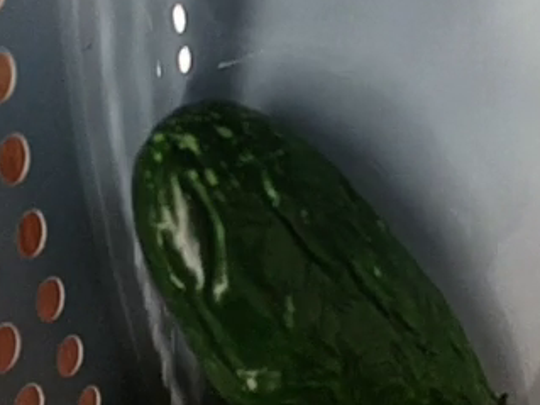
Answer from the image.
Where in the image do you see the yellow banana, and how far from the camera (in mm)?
This photo doesn't show any yellow banana.
